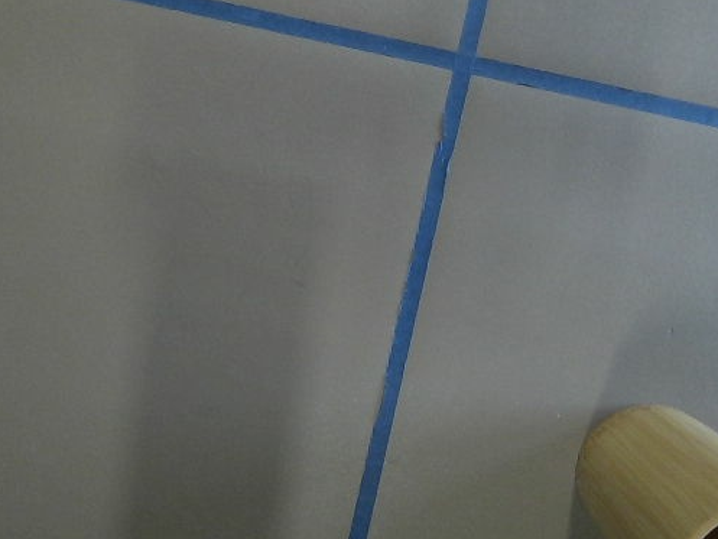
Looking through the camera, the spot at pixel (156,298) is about 380 mm away.
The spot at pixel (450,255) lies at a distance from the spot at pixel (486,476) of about 127 mm.
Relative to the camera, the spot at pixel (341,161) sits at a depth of 369 mm.
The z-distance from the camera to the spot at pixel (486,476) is 378 mm.
